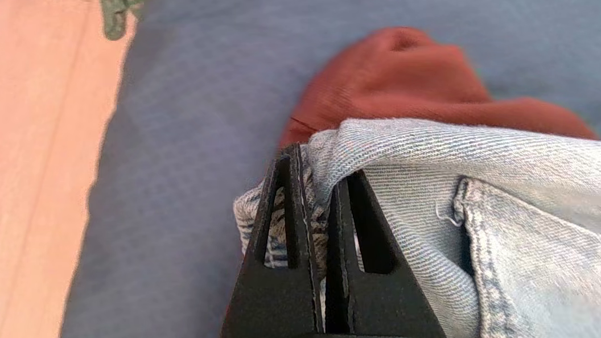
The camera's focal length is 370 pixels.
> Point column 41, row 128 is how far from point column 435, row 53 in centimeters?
89.4
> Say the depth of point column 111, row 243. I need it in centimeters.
19.3
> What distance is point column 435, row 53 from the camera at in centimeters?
17.8
